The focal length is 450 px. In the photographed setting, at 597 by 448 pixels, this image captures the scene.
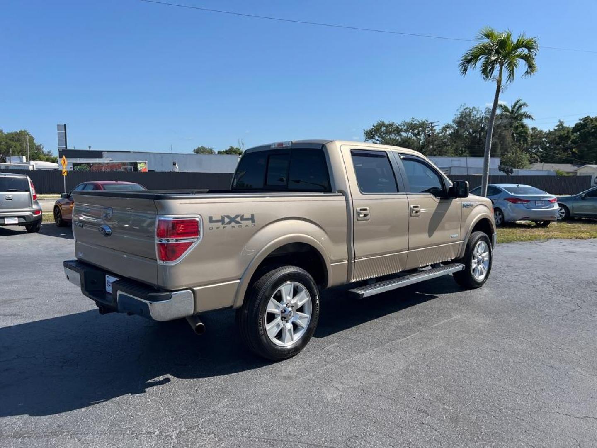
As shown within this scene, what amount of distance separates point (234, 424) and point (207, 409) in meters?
0.30

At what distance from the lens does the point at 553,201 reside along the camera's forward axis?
13.8 m

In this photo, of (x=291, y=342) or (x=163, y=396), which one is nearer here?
(x=163, y=396)

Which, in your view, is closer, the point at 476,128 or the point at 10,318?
the point at 10,318

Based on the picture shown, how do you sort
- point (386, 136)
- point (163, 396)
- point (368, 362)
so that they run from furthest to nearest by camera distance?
point (386, 136)
point (368, 362)
point (163, 396)

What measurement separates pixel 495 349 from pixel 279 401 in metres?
2.31

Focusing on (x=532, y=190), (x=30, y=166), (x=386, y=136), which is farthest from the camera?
(x=386, y=136)

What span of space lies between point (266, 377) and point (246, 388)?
26 centimetres

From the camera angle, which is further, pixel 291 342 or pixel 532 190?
pixel 532 190

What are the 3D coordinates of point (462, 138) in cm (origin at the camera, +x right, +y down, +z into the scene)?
(2544, -1322, 6938)

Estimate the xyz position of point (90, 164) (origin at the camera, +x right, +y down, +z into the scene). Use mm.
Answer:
(-19948, -5748, 42906)

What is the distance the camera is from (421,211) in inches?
216

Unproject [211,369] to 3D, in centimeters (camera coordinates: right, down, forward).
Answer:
(-76, 126, 388)

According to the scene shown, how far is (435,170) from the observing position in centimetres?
600

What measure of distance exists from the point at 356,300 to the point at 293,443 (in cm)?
341

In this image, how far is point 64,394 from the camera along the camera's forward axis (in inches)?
135

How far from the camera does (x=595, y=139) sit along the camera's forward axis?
7531 cm

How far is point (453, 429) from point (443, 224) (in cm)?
332

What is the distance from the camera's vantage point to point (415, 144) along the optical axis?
217 ft

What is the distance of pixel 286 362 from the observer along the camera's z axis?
4.05 m

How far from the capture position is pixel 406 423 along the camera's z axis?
305 cm

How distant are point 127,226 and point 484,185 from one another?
14.0m

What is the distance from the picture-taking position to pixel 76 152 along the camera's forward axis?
2124 inches
